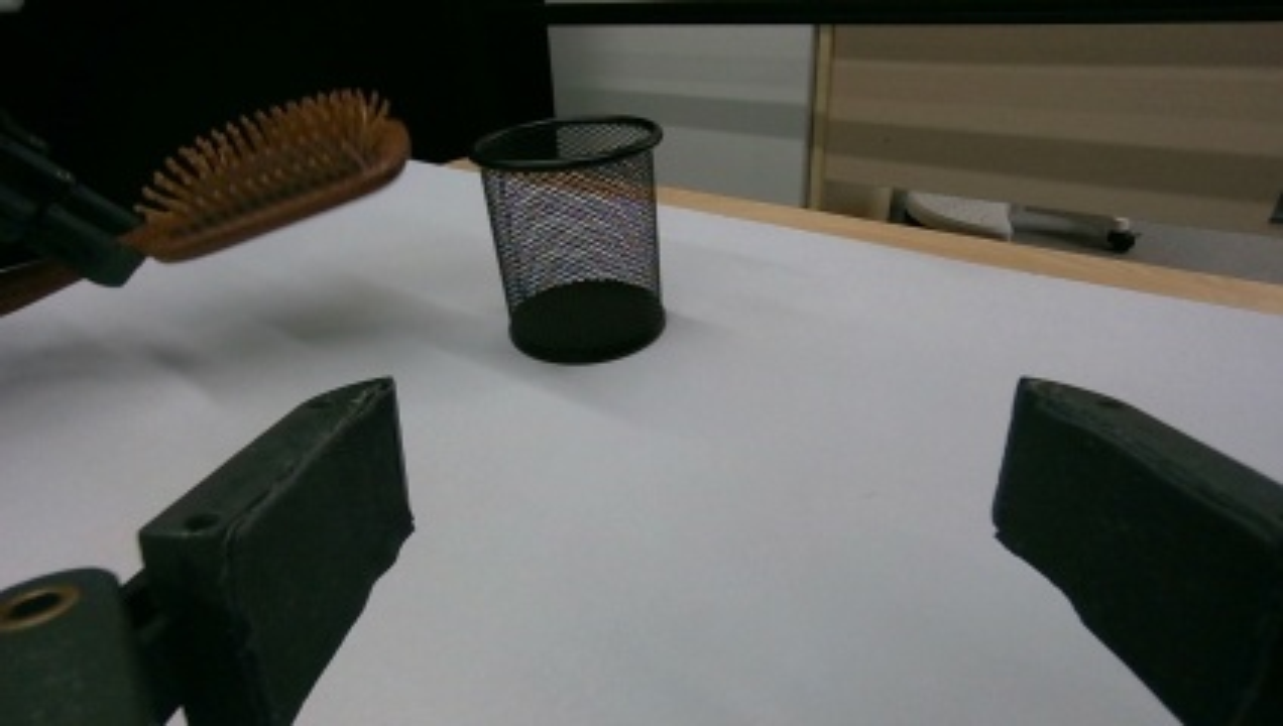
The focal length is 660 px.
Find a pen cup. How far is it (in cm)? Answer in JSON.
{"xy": [579, 231], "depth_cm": 29.0}
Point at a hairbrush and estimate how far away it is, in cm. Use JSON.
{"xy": [276, 170], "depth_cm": 31.5}
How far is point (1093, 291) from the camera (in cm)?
35.0
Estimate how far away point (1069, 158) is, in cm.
120.9
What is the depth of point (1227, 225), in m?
1.12
